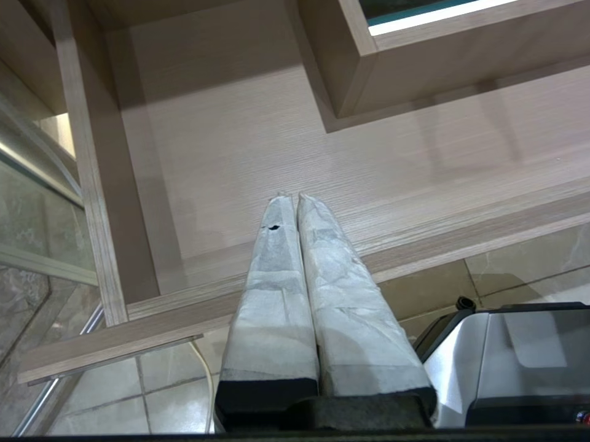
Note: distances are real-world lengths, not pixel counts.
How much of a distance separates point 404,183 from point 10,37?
1.359 ft

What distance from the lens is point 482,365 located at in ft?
1.454

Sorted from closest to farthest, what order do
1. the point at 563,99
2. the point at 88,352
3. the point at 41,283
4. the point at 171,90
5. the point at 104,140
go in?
the point at 88,352 < the point at 104,140 < the point at 171,90 < the point at 563,99 < the point at 41,283

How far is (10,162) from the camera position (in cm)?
39.4

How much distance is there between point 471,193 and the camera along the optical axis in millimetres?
453

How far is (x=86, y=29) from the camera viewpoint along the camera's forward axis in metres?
0.370

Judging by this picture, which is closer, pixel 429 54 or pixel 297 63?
pixel 429 54

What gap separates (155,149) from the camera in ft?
1.365

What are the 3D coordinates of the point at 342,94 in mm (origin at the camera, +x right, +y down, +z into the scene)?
(46, -129, 411)

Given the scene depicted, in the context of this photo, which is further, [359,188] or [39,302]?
[39,302]

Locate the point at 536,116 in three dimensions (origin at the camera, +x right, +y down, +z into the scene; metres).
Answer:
(0.277, -0.121, 0.489)

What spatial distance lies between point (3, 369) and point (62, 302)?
0.118 metres

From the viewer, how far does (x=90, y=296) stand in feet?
1.803

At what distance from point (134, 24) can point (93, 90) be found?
0.483 ft

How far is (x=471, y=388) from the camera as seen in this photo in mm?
441

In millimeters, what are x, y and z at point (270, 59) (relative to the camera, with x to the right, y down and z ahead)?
(-30, -184, 454)

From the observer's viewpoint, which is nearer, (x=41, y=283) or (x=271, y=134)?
(x=271, y=134)

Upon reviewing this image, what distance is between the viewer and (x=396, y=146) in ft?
1.479

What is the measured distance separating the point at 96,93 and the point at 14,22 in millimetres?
95

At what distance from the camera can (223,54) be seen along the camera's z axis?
45.0 cm

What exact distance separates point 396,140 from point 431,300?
29.1 centimetres

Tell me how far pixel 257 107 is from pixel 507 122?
0.287 meters

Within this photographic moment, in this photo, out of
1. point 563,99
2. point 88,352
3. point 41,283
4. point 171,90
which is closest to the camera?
point 88,352
